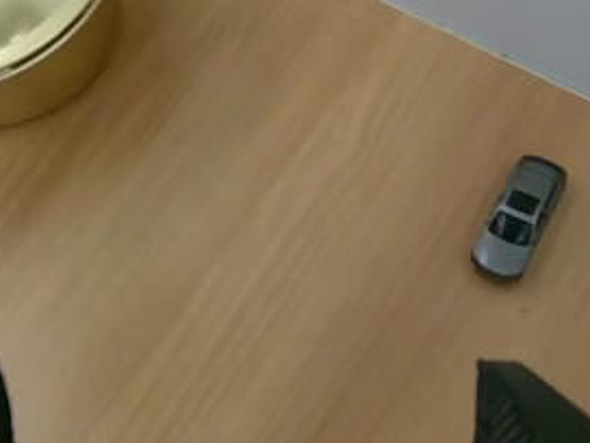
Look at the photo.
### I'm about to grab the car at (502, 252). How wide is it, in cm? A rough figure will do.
I'd say 3 centimeters.

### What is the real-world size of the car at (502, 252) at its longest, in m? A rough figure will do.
Approximately 0.06 meters.

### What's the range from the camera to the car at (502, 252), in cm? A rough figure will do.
It's about 40 centimeters away.

